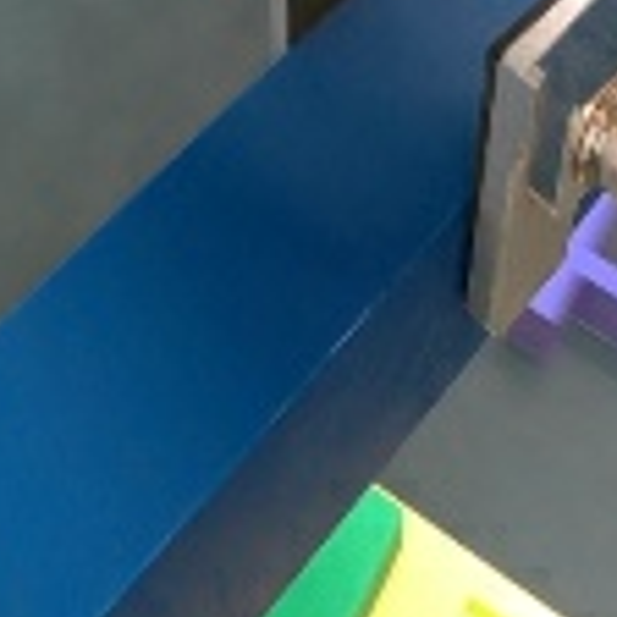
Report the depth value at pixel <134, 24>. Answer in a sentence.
It's roughly 49.9 cm from the lens.

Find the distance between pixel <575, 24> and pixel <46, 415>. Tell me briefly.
Best guess: 8.7 cm.

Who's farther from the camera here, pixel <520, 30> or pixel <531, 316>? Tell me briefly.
pixel <531, 316>

